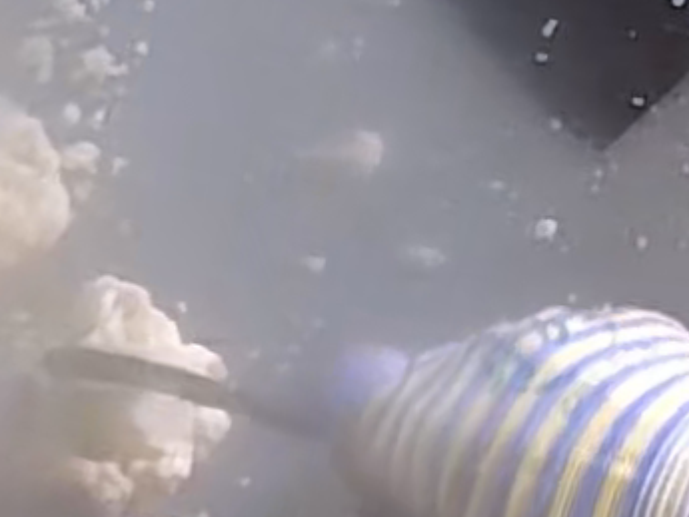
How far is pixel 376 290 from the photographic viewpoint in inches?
14.66

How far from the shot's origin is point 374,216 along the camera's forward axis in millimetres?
380

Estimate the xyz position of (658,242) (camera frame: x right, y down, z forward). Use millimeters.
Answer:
(88, -4, 368)

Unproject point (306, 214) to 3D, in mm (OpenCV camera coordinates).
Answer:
(-10, -13, 384)

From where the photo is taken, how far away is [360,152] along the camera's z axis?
0.388m

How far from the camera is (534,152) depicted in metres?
0.378

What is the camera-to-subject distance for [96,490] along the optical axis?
0.321 m

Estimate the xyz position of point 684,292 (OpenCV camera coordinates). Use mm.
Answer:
(94, 10, 362)

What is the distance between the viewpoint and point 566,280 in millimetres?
368

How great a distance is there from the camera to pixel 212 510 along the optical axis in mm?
359

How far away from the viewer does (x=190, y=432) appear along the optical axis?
334mm

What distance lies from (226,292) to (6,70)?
9.5 cm

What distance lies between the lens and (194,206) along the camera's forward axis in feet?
1.275

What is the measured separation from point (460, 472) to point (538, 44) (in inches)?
6.55
